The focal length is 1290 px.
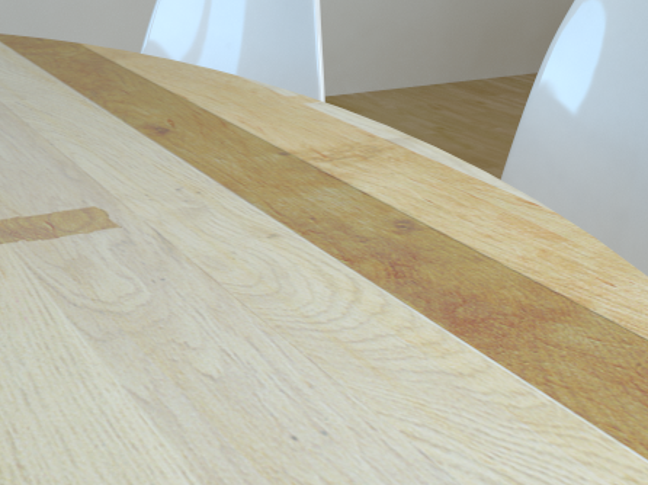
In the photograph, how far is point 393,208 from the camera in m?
1.02

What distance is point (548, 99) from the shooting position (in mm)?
1664

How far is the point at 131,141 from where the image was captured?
4.11 ft

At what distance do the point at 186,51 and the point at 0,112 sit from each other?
3.01 ft

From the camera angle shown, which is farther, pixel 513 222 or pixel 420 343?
pixel 513 222

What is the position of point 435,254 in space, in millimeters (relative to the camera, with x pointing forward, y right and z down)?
(912, 79, 8)

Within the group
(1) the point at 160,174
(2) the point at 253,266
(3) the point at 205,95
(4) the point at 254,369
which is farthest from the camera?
(3) the point at 205,95

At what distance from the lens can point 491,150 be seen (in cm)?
416

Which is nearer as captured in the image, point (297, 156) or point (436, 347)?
point (436, 347)

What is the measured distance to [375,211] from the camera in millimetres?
1015

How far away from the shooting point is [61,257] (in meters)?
0.92

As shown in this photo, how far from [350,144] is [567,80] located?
0.52 meters

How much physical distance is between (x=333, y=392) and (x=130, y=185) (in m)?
0.46

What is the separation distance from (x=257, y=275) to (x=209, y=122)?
475 millimetres

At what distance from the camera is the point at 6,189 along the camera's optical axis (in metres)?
1.10

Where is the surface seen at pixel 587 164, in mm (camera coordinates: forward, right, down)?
(1616, 334, -98)

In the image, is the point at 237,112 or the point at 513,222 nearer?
the point at 513,222

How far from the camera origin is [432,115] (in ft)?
15.3

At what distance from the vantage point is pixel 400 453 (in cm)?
63

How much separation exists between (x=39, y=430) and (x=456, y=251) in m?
0.35

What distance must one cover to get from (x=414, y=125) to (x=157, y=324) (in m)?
3.77

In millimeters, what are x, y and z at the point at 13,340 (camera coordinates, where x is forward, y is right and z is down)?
(779, -182, 57)

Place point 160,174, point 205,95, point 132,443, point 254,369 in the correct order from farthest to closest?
point 205,95 → point 160,174 → point 254,369 → point 132,443
